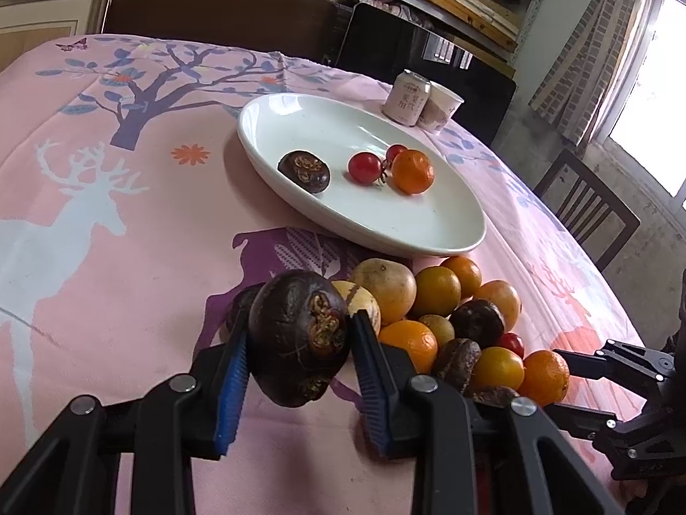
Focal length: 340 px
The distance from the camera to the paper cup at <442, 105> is 20.9in.
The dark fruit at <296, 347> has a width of 1.3in.
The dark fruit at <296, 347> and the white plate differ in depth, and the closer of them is the dark fruit.
